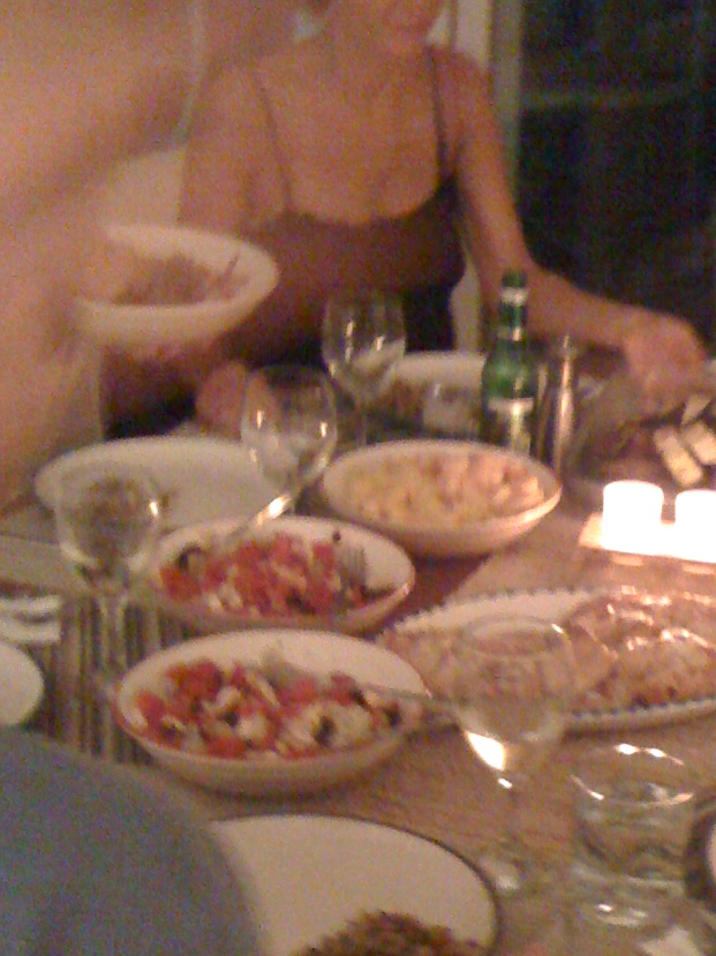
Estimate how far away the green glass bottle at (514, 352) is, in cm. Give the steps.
Edges: (516, 270), (506, 447)
Physical span ≈ 19.4 cm
Span in pixels = √((516 - 506)² + (447 - 270)²) = 177 px
Focal length ≈ 1650 px
Depth = focal length · physical span / span in pixels = 1650 · 19.4 / 177 = 180.8 cm
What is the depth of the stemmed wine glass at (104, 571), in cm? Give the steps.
Edges: (95, 471), (95, 708)
Physical span ≈ 18.7 cm
Span in pixels = 708 - 471 = 237 px
Depth = focal length · physical span / span in pixels = 1650 · 18.7 / 237 = 130.2 cm
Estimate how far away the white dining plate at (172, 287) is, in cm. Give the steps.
Edges: (90, 291), (272, 291)
Physical span ≈ 18.2 cm
Span in pixels = 272 - 90 = 182 px
Depth = focal length · physical span / span in pixels = 1650 · 18.2 / 182 = 165.0 cm
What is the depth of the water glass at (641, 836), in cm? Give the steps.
Edges: (634, 744), (631, 930)
Physical span ≈ 12.0 cm
Span in pixels = √((634 - 631)² + (930 - 744)²) = 186 px
Depth = focal length · physical span / span in pixels = 1650 · 12.0 / 186 = 106.5 cm
